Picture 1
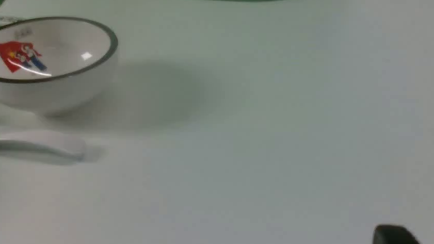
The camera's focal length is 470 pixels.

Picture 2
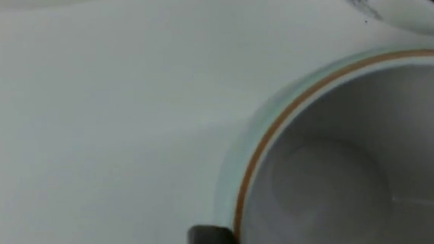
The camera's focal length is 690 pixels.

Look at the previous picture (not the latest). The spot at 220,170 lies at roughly 34.2 cm from the camera.
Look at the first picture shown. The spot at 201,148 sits 36.2 cm from the camera.
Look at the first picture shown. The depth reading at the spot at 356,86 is 43.2 cm.
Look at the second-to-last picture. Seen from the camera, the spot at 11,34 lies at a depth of 41.3 cm.
